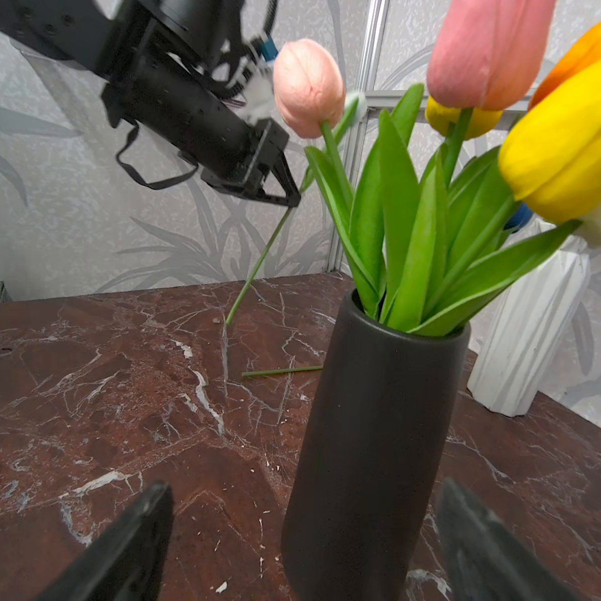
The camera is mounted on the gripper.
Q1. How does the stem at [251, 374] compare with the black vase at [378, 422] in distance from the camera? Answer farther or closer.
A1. farther

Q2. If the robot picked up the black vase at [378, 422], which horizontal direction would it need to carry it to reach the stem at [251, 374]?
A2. left

